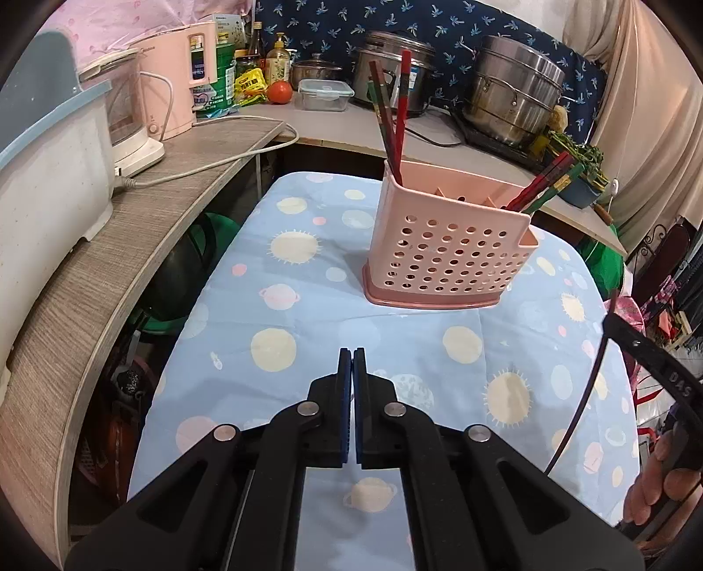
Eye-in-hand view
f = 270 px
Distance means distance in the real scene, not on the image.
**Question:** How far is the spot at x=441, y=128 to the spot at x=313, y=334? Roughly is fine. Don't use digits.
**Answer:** seventy-four centimetres

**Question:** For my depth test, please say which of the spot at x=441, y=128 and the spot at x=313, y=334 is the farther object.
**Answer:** the spot at x=441, y=128

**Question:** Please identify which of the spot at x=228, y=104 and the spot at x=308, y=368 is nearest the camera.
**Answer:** the spot at x=308, y=368

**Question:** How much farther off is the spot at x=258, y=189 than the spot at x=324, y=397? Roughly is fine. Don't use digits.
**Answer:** forty-nine centimetres

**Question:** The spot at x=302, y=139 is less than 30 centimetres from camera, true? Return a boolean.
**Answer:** false

